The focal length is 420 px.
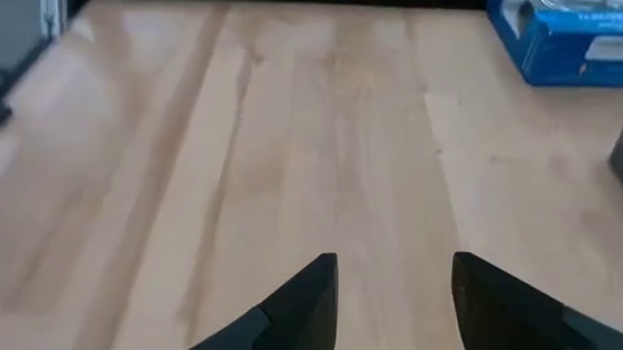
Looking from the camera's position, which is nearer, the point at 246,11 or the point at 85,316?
the point at 85,316

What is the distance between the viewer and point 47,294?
28.9 cm

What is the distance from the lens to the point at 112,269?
301 millimetres

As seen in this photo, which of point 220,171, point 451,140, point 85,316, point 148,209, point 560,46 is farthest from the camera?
point 560,46

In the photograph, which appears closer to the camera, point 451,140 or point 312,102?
point 451,140

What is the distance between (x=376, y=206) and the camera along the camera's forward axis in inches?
13.26

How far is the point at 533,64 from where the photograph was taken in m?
0.446

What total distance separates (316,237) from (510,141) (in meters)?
0.218

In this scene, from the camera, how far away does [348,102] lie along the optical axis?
437 mm

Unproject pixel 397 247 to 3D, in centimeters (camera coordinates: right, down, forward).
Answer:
(6.5, 5.4, 30.9)

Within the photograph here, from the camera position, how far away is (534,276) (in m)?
0.289

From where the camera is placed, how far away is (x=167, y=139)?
39.9cm

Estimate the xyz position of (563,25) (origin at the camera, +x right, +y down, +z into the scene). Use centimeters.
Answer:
(26.4, -15.7, 42.1)

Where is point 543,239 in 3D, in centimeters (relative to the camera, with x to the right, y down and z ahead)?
(18.3, 5.1, 31.1)

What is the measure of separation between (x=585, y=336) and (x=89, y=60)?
1.777ft

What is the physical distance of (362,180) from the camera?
358 millimetres

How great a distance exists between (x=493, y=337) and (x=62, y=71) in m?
0.521

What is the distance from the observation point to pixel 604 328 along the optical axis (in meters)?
0.060

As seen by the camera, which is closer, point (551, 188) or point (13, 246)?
point (13, 246)

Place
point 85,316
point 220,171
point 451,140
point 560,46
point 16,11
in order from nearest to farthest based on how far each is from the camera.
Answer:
point 85,316, point 220,171, point 451,140, point 560,46, point 16,11

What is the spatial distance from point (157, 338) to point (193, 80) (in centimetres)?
28.6

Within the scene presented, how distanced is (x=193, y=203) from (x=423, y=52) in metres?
0.330

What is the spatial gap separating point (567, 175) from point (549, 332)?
0.359 metres
